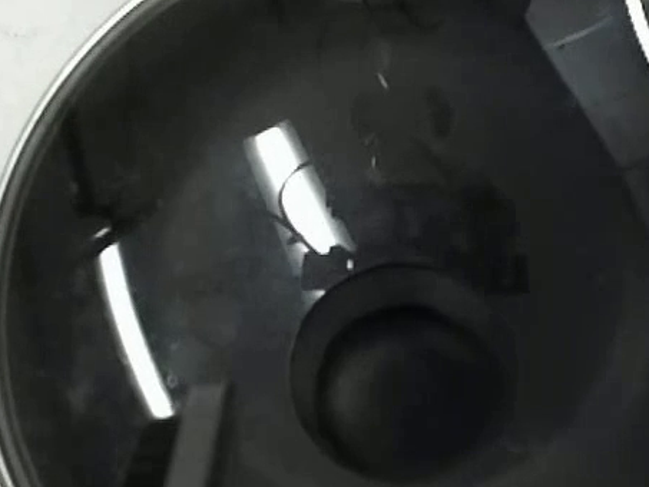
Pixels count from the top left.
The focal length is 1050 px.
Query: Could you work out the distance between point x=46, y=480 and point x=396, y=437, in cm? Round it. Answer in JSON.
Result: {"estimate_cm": 13}
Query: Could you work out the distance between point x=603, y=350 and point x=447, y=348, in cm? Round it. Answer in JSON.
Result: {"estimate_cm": 15}
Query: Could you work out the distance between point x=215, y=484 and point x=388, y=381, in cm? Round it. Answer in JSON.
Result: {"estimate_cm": 13}
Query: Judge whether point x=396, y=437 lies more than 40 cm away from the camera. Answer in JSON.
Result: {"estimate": false}
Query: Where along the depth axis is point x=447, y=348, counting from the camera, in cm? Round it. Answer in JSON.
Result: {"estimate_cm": 25}
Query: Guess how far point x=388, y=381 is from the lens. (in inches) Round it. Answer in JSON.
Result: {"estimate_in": 10}
